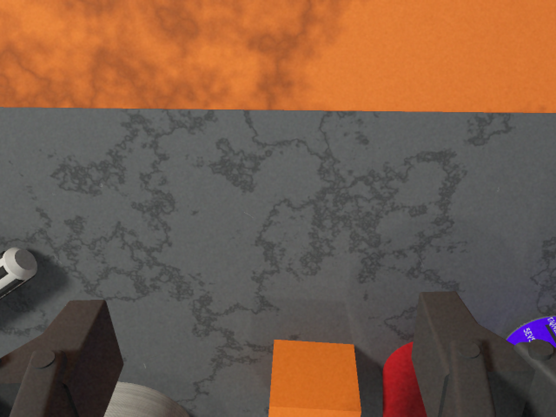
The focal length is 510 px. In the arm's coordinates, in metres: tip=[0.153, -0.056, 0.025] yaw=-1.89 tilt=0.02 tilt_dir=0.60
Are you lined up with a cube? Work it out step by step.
Cube: pixel (314, 380)
Spot straight below the gripper: (282, 147)
Gap right in the picture ≈ 0.013 m
Gap up in the picture ≈ -0.122 m
Picture right, in the arm's axes = (cos(yaw), sin(yaw)) = (cos(-1.89), sin(-1.89)) = (-0.314, -0.949)
Picture up, in the arm's axes = (-sin(yaw), cos(yaw)) = (0.949, -0.314)
Move = gap right × picture right + gap up × picture up = 0.013 × (-0.314, -0.949) + (-0.122) × (0.949, -0.314) = (-0.120, 0.026) m
Target = tip + move = (0.153, -0.056) + (-0.120, 0.026) = (0.033, -0.030) m
Distance to move = √((-0.120)² + 0.026²) = 0.123 m
Lined up (within 0.02 m)? 0.123 ≥ 0.02, so no
